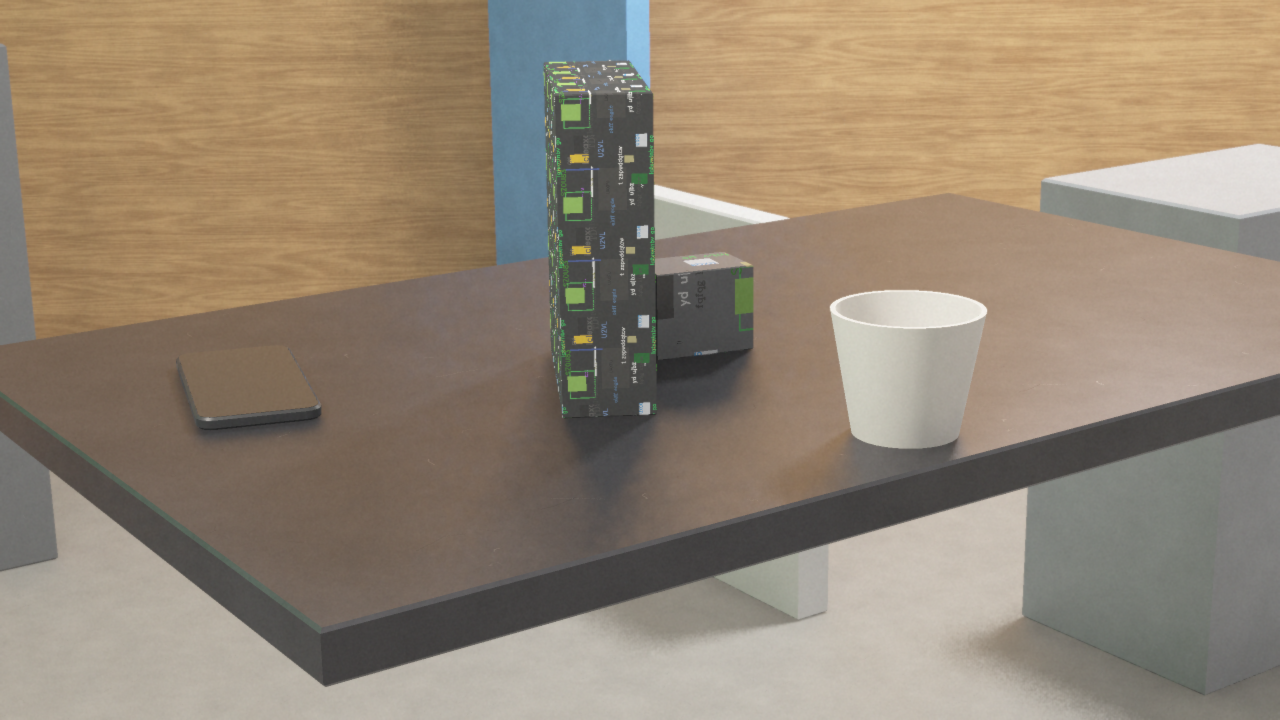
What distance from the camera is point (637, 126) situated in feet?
3.759

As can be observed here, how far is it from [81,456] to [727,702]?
161.3cm

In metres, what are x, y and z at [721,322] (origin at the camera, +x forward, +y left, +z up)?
(1.326, -0.056, 0.026)

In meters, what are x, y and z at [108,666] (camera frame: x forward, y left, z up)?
(2.769, 0.765, -0.441)

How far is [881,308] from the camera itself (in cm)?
117.7

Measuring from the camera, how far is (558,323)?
1.203 m

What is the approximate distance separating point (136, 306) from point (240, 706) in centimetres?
179.3

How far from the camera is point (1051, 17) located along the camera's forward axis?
13.437ft

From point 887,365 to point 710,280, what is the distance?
236 mm

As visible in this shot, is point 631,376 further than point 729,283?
No

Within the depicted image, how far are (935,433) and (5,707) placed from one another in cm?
189.5

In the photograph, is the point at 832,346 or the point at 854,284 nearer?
the point at 832,346

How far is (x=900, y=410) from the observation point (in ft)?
3.660

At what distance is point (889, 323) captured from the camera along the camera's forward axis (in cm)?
117.8

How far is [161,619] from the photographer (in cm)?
293.1

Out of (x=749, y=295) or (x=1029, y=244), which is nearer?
(x=749, y=295)

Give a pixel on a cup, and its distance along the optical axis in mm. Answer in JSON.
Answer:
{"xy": [907, 364], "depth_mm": 1102}

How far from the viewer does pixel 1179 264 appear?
1.575 meters
